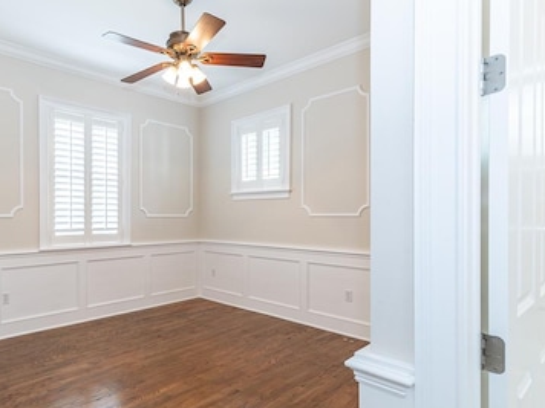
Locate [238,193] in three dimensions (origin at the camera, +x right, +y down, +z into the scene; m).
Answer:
(-0.49, -0.12, 4.74)

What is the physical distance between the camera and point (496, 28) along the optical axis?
902 millimetres

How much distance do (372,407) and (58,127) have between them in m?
3.90

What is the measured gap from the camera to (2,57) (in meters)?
3.24

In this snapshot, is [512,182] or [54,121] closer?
[512,182]

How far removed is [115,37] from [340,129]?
2358mm

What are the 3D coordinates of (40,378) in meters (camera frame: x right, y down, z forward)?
(-1.70, 1.28, 2.43)

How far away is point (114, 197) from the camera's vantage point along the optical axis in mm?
4162

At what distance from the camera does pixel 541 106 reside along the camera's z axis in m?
1.27

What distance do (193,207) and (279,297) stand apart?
1.74 m

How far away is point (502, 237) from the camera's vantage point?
872mm

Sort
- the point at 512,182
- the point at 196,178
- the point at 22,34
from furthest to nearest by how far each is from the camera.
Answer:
the point at 196,178
the point at 22,34
the point at 512,182

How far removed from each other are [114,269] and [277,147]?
92.9 inches

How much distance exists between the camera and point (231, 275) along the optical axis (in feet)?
15.5

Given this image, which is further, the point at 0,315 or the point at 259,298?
the point at 259,298

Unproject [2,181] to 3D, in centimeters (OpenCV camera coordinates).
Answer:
(-257, -22, 318)

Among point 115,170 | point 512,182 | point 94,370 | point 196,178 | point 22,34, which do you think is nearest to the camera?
point 512,182

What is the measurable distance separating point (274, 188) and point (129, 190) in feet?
5.64

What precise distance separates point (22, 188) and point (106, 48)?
1588 mm

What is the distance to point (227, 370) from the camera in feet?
9.19

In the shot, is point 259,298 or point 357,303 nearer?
point 357,303

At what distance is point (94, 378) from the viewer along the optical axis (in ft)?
8.21

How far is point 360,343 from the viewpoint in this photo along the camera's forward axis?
3.57 m
